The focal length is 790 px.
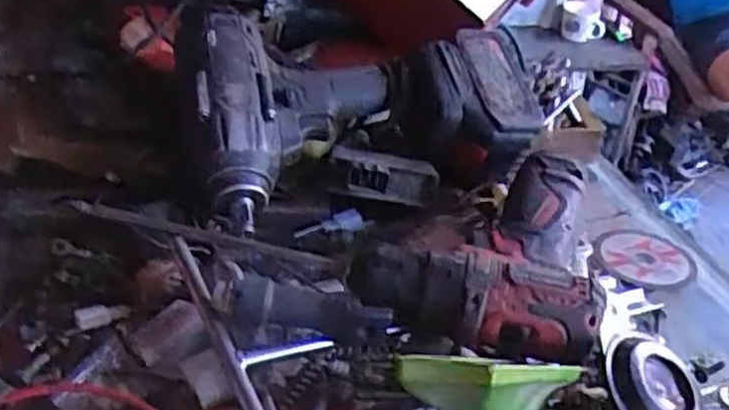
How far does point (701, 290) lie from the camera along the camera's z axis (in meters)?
0.59

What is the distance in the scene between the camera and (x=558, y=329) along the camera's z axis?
0.43m

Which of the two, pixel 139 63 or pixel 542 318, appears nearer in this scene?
pixel 542 318

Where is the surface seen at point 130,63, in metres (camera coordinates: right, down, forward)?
(-0.223, -0.135, 0.763)

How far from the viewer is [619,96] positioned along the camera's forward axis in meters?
2.44

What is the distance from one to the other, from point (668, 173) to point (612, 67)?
0.52 m

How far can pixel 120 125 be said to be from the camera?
673mm

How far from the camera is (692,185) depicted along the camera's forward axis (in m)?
2.66

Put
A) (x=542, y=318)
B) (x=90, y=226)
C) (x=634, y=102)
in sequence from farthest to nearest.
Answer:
(x=634, y=102)
(x=90, y=226)
(x=542, y=318)

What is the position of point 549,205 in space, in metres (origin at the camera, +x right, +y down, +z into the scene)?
(0.122, 0.000, 0.521)

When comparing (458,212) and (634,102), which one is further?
(634,102)

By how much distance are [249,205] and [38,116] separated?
0.29m

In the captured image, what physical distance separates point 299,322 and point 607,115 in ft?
7.22

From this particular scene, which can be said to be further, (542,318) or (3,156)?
(3,156)

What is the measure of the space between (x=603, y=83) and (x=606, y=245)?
187.2cm

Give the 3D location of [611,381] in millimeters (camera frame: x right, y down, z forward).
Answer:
(131, 94, 418)

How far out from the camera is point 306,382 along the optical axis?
45.2cm

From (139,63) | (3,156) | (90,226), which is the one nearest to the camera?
(90,226)

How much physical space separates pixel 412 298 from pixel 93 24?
552mm

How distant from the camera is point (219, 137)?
52.7 cm

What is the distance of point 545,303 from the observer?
0.43 m

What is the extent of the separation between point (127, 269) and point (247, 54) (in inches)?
6.95

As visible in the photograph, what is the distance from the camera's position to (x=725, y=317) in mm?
568
